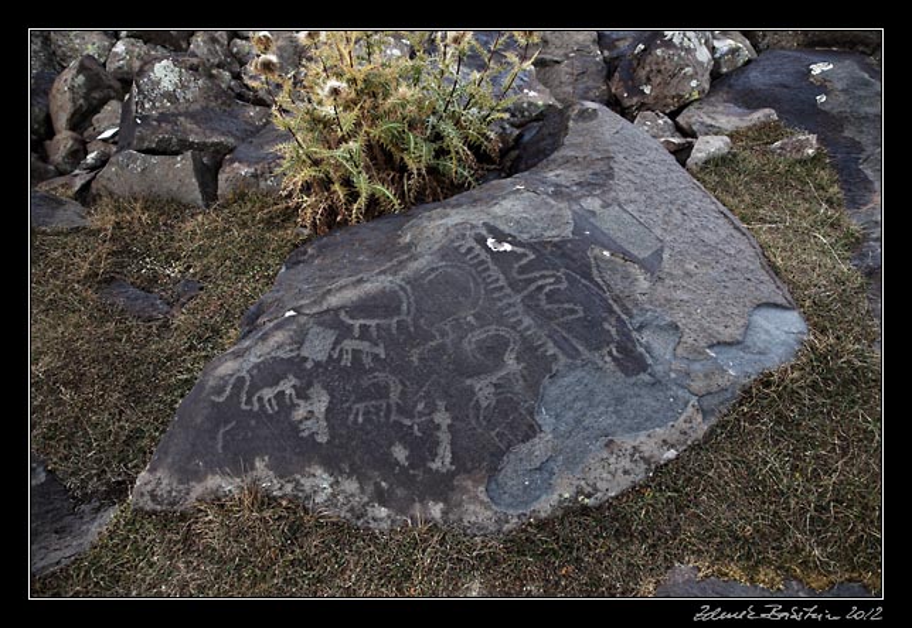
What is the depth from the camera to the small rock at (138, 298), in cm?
372.3
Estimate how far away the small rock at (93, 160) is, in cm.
487.5
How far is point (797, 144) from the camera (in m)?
4.586
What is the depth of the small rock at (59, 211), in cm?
429.3
